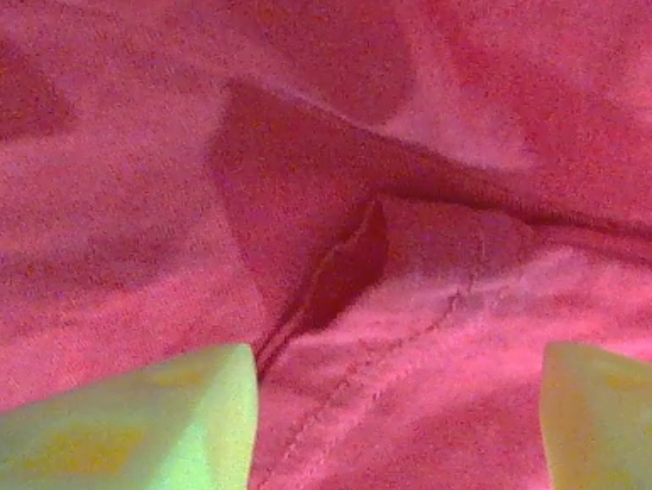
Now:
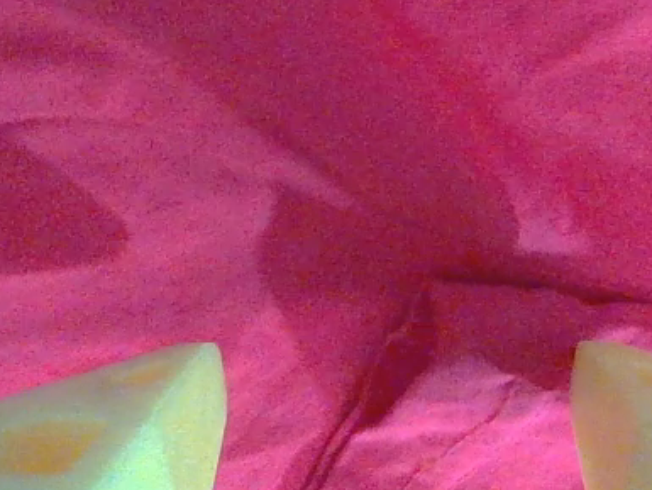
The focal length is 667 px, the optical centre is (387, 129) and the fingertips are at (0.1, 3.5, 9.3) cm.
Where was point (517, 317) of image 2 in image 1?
[466, 238]
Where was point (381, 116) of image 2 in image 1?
[349, 23]
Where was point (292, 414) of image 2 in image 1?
[234, 315]
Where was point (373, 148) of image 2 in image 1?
[337, 55]
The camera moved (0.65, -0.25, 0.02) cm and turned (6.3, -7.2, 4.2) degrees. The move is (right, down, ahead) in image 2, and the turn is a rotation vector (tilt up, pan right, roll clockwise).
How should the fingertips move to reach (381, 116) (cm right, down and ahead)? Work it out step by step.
Match in image 1: (349, 23)
Lens distortion: small
With the camera's turn undone = (349, 23) rotated by (-6.3, 7.2, -4.2) degrees = (428, 97)
Disparity in x = 428 - 381 = 47 px
Pixels from centre = 428 - 387 = 41 px
Depth = (focal length · move right - pixels from centre · move ahead) / disparity = (667 · 0.65 - 41 · 0.02) / 47 = (433.55 - 0.82) / 47 = 432.73 / 47 = 9.2 cm
Right of the camera = (x - centre x) · depth / focal length = (381 - 387) · 9.2 / 667 = -0.1 cm
Down from the camera = (y - centre y) · depth / focal length = (116 - 129) · 9.2 / 667 = -0.2 cm
Offset = (right, down, depth) - fingertips = (-0.1, -0.2, 9.2) - (0.1, 3.5, 9.3) = (-0.2, -3.7, -0.1) cm
Between the fingers? no
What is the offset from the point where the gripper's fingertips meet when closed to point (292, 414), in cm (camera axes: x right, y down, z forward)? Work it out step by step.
Match in image 1: (234, 315)
Lens distortion: small
With the camera's turn undone = (234, 315) rotated by (-6.3, 7.2, -4.2) degrees = (333, 400)
Disparity in x = 333 - 292 = 41 px
Pixels from centre = 333 - 387 = -54 px
Depth = (focal length · move right - pixels from centre · move ahead) / disparity = (667 · 0.65 - (-54) · 0.02) / 41 = (433.55 - (-1.08)) / 41 = 434.63 / 41 = 10.6 cm
Right of the camera = (x - centre x) · depth / focal length = (292 - 387) · 10.6 / 667 = -1.5 cm
Down from the camera = (y - centre y) · depth / focal length = (414 - 129) · 10.6 / 667 = 4.5 cm
Offset = (right, down, depth) - fingertips = (-1.5, 4.5, 10.6) - (0.1, 3.5, 9.3) = (-1.6, 1.0, 1.3) cm
Between the fingers? maybe
